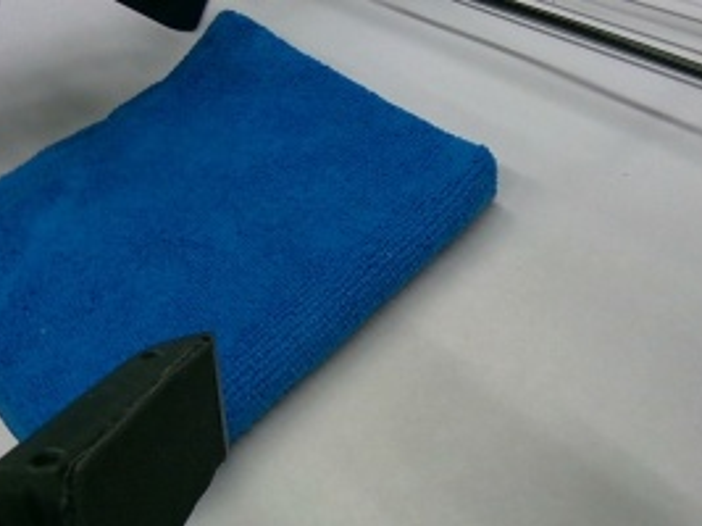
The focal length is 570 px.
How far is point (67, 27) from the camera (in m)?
0.323
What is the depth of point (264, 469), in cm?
14.9
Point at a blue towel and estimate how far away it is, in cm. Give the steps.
Position in the image: (243, 209)
Edges: (0, 412), (366, 92)
Size in pixels = √((366 − 0)² + (412 − 92)²) = 486 px
True size ≈ 15.5 cm
Distance = focal length × true size / size in pixels = 570 × 15.5 / 486 = 18.2 cm
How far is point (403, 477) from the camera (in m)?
0.142
